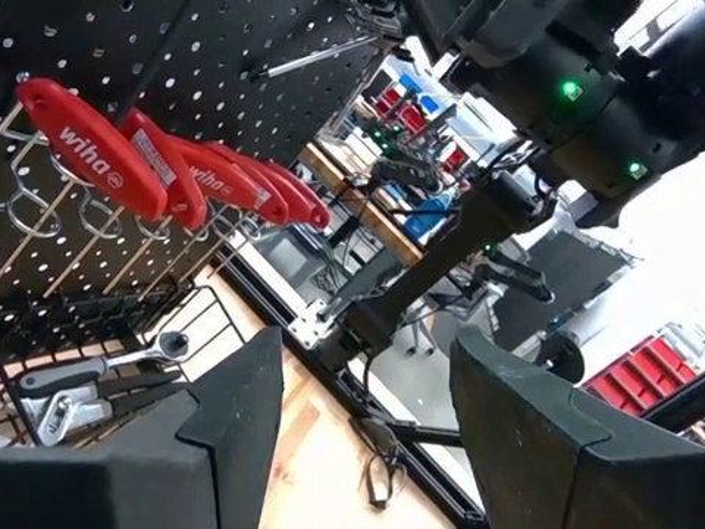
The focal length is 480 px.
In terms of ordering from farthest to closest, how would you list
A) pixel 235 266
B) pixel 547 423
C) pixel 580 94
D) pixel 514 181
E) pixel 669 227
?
pixel 669 227, pixel 235 266, pixel 514 181, pixel 580 94, pixel 547 423

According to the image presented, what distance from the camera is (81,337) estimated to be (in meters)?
0.415

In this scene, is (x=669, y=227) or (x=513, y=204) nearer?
(x=513, y=204)

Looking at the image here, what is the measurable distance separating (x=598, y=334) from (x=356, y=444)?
4758 mm

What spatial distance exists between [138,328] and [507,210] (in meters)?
0.448

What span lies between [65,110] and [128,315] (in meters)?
0.295

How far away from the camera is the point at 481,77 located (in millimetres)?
286

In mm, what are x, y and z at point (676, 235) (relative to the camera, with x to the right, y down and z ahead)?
(2986, -264, 4536)

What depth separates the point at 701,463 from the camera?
4.5 cm

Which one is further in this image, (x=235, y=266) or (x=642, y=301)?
(x=642, y=301)

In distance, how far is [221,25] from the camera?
0.258m

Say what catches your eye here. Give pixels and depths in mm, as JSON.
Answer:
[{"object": "silver wrench", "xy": [96, 381], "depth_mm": 406}]

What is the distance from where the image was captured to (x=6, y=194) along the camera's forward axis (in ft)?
0.793

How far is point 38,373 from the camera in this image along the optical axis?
0.352 metres

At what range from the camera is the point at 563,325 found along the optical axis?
16.196 ft

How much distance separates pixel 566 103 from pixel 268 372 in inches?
10.24

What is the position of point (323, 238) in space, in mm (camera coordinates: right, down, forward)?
(-213, -186, 3455)

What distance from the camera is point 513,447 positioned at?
0.253 feet
